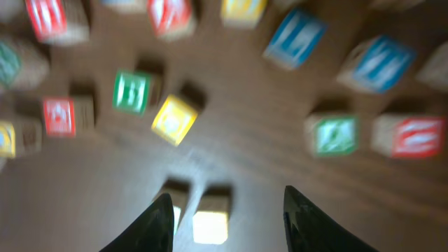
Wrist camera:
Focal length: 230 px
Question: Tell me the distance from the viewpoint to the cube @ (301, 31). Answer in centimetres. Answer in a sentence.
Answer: The z-distance from the camera to the cube @ (301, 31) is 17.2 cm.

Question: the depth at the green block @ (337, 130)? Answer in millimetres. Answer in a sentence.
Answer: From the viewpoint of this photo, the green block @ (337, 130) is 183 mm away.

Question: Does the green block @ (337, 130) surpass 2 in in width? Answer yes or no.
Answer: No

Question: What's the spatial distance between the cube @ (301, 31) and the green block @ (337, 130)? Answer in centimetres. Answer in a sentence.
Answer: The distance separating the cube @ (301, 31) and the green block @ (337, 130) is roughly 8.3 cm.

